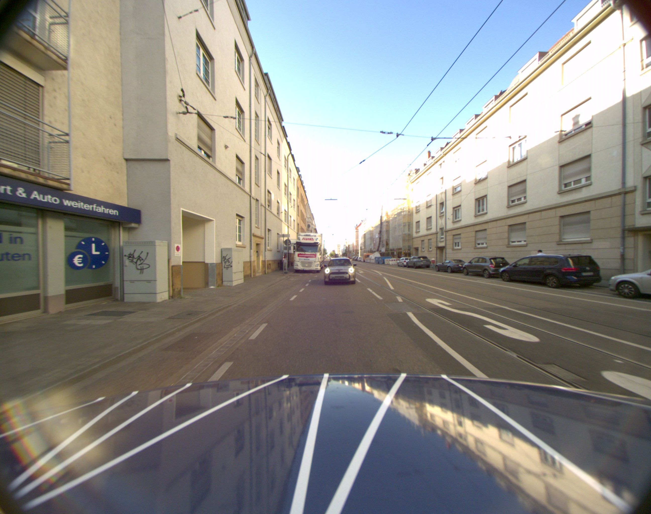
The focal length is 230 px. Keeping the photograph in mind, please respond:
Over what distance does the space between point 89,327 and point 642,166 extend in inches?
859

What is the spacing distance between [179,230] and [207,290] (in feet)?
10.9

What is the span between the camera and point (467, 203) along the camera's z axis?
24.5m

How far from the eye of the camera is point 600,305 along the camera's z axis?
736 cm

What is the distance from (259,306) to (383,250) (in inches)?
1918

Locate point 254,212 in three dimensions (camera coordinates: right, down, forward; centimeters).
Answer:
(-508, -331, 1616)

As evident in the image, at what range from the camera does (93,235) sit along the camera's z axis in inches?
276

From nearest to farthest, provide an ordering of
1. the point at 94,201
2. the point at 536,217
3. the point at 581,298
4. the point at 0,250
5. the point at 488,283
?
the point at 0,250 → the point at 94,201 → the point at 581,298 → the point at 488,283 → the point at 536,217

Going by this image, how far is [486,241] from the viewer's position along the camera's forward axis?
860 inches

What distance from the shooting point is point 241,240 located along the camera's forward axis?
46.1ft

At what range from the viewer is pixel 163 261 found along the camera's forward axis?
283 inches

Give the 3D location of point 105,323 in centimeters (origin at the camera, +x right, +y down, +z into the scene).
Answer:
(-512, 148, 531)

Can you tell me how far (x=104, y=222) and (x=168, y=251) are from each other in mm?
1689

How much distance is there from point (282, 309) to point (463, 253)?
24.2 meters

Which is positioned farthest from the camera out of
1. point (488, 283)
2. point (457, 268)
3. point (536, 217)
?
point (457, 268)

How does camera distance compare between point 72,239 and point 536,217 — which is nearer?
point 72,239

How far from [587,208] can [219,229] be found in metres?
20.2

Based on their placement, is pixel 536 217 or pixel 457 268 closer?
pixel 536 217

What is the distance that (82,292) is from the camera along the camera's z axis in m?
6.17

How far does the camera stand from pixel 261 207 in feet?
58.0

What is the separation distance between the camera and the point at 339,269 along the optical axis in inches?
494

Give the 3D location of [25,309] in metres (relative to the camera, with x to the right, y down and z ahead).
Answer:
(-6.59, 1.08, 5.00)

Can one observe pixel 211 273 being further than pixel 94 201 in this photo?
Yes
